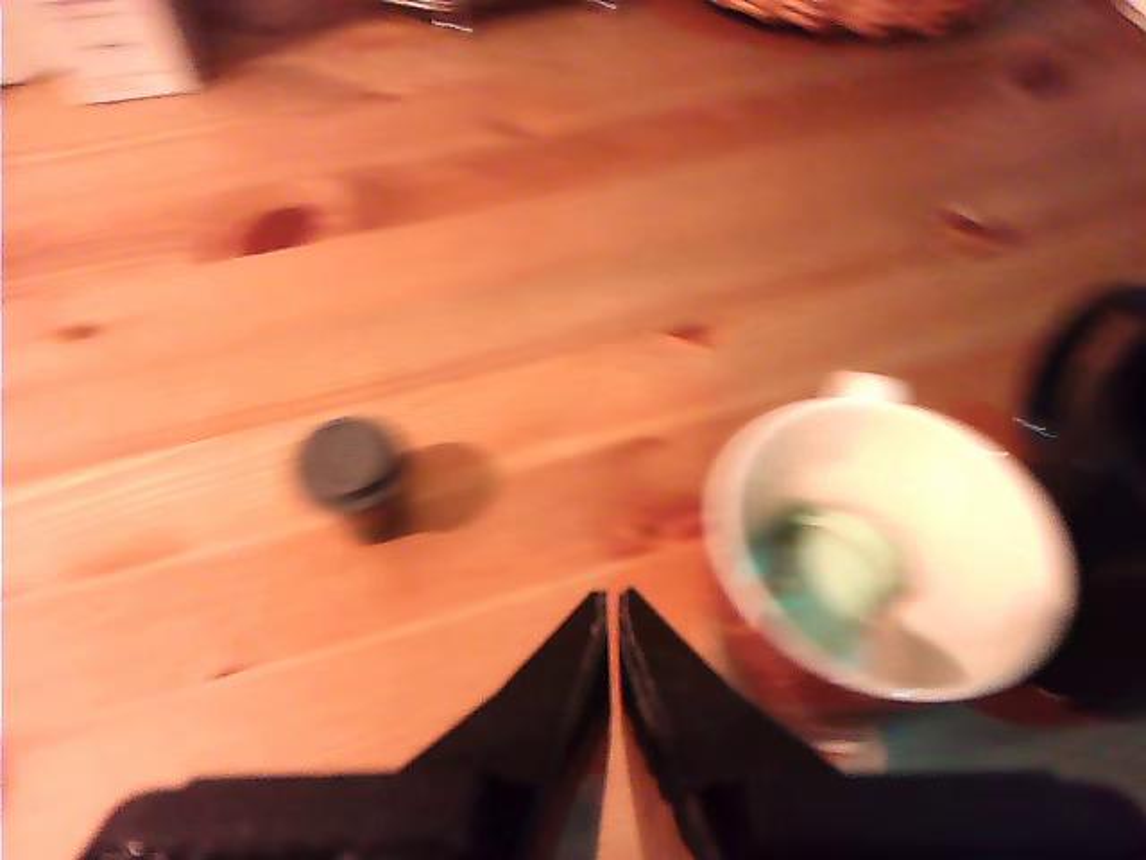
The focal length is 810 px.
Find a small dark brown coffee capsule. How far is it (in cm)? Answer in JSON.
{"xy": [351, 461], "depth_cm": 25.0}
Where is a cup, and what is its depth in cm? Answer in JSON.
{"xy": [980, 604], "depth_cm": 21.6}
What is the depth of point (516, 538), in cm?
28.3
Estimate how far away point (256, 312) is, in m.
0.339
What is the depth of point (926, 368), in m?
0.329
